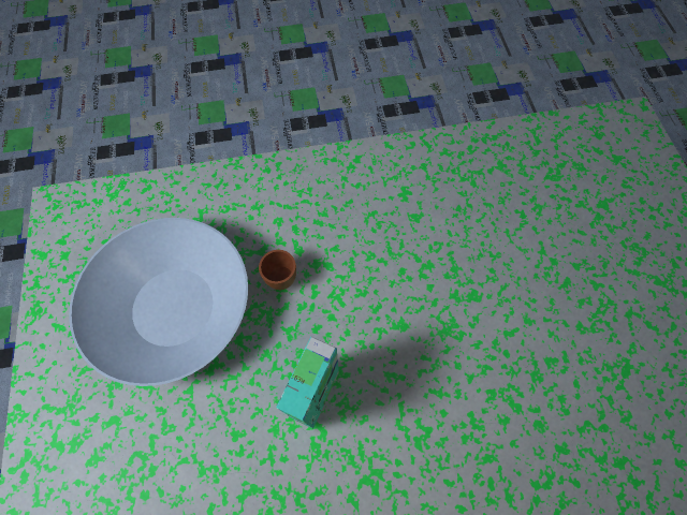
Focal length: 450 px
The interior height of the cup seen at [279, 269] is 41 mm.
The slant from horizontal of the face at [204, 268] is 38 degrees.
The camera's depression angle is 66 degrees.
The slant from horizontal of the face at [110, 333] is 39 degrees.
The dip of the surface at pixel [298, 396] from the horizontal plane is 0 degrees.
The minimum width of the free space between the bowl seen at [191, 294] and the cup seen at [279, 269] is 20 mm.
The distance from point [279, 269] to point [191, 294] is 127 mm.
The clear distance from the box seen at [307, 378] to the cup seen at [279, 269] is 109 mm.
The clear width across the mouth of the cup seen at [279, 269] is 44 mm.
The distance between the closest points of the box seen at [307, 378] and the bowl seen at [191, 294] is 104 mm.
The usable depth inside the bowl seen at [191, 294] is 49 mm.
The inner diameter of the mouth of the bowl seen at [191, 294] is 222 mm.
